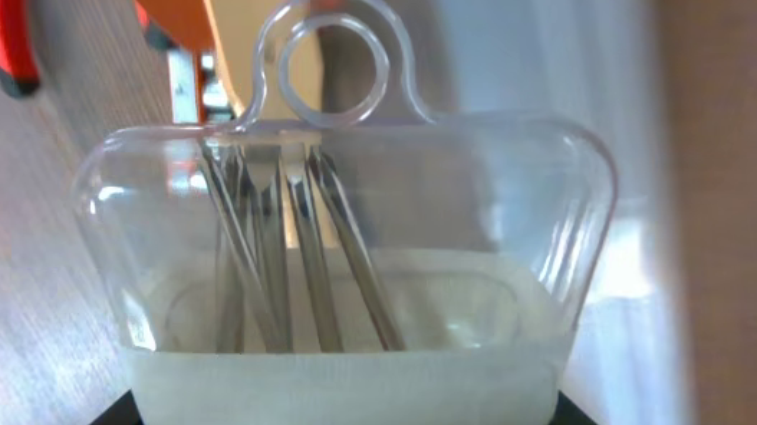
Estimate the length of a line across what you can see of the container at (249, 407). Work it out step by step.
Physical size ≈ 22.9 cm
Edges: (79, 222), (608, 222)
Size in the image = 608 − 79 = 529 px
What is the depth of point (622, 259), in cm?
20.7
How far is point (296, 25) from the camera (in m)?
0.15
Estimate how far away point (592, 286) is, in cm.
21.0
